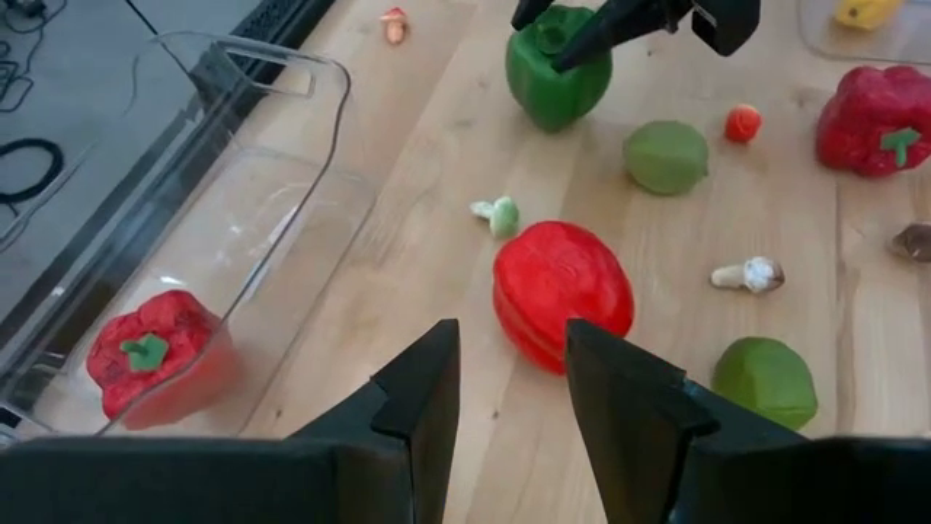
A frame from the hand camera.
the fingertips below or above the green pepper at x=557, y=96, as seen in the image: below
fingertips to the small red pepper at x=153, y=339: 23.1 cm
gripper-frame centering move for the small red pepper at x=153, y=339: 18.1 cm left; 6.8 cm down
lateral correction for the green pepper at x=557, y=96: right
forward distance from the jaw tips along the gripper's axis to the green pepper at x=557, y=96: 26.1 cm
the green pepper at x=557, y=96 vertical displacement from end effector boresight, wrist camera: 5.5 cm up
